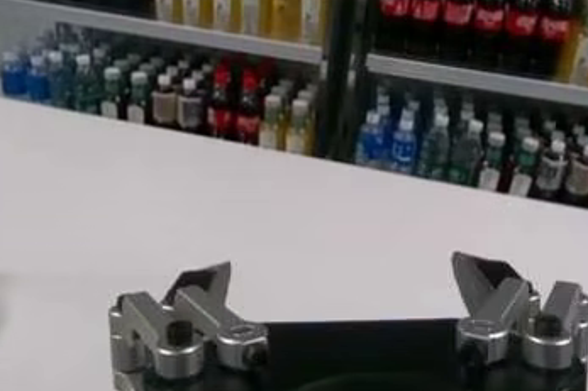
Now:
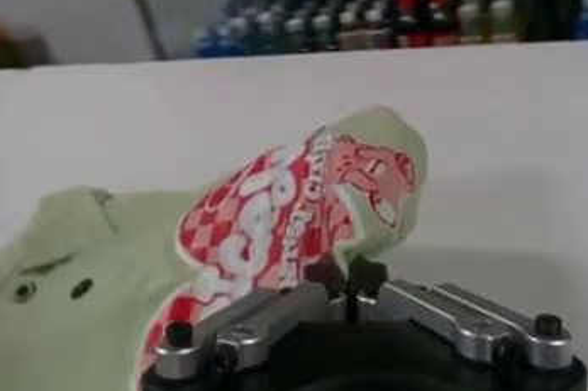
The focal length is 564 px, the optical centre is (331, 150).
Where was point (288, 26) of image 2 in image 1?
[107, 73]
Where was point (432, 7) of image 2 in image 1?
[244, 91]
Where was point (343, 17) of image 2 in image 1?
[161, 79]
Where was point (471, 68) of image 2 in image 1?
[224, 161]
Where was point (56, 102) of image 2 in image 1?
out of view
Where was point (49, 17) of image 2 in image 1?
out of view
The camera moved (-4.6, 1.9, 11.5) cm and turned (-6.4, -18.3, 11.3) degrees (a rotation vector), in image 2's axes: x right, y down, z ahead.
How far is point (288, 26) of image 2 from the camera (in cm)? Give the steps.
Match in image 1: (107, 73)
Lens distortion: small
Without the rotation = (107, 73) rotated by (6.4, 18.3, -11.3) degrees = (279, 42)
Parallax in y = 42 − 26 = 16 px
Pixels from centre = 42 − 150 = -108 px
Depth = (focal length × move down − pixels from centre × move ahead) ÷ parallax = (564 × 1.9 − (-108) × 11.5) ÷ 16 = (1071.6 − (-1242)) ÷ 16 = 2313.6 ÷ 16 = 144.6 cm
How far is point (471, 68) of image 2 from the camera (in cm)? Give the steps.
Match in image 1: (224, 161)
Lens distortion: small
Without the rotation = (224, 161) rotated by (6.4, 18.3, -11.3) degrees = (403, 101)
Parallax in x = 403 − 471 = -68 px
Pixels from centre = 403 − 331 = 72 px
Depth = (focal length × move right − pixels from centre × move ahead) ÷ parallax = (564 × (-4.6) − 72 × 11.5) ÷ (-68) = (-2594.4 − 828) ÷ (-68) = -3422.4 ÷ (-68) = 50.3 cm
